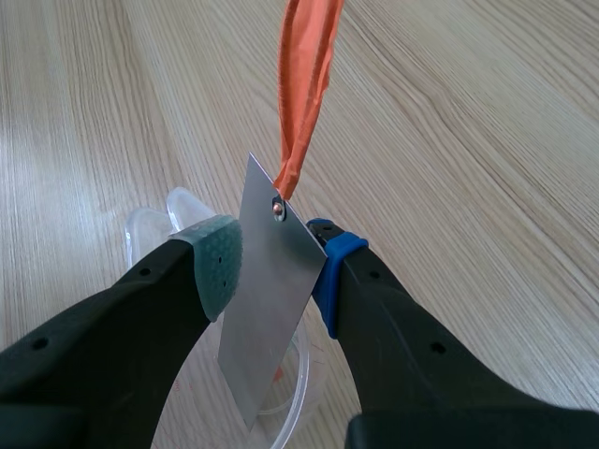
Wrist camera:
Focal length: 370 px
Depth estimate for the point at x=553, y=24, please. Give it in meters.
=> Roughly 0.255 m.
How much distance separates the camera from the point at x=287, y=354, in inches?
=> That's 8.5 in.
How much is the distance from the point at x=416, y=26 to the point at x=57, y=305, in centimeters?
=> The distance is about 34.8 cm.
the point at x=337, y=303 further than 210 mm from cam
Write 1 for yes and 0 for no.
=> 0
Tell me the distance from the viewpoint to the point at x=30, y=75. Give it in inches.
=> The depth is 15.5 in.
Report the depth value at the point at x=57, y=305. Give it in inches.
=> 10.6 in.
